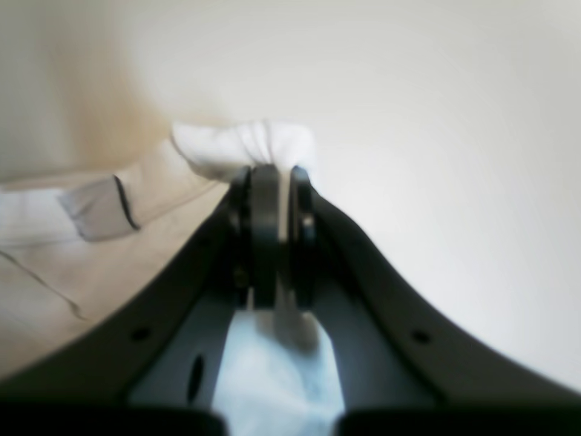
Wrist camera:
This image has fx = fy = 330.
Q1. How far does the spot at pixel x=54, y=102 lie from the point of view of this shot, in inches? Number only.
A1. 8.6

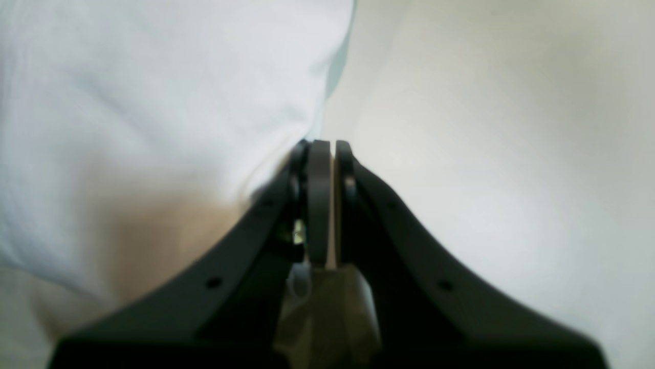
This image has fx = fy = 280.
Q2. How far does the spot at pixel x=599, y=152 lie from the point of view of this shot, in inches? Number only.
A2. 4.1

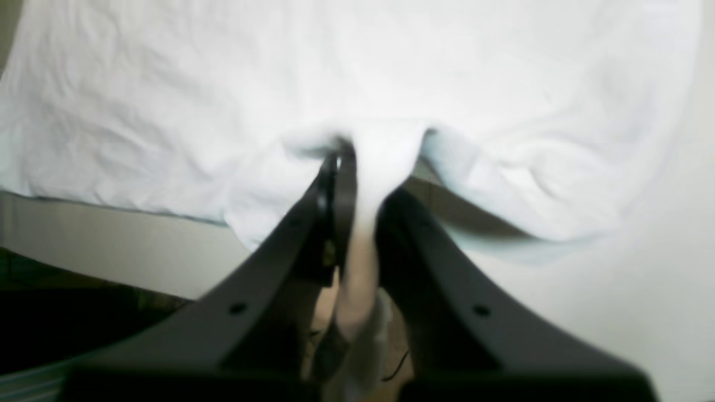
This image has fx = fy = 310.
Q3. How far does the spot at pixel x=37, y=28 lie from the point of view of this shot, in inches? Number only.
A3. 12.9

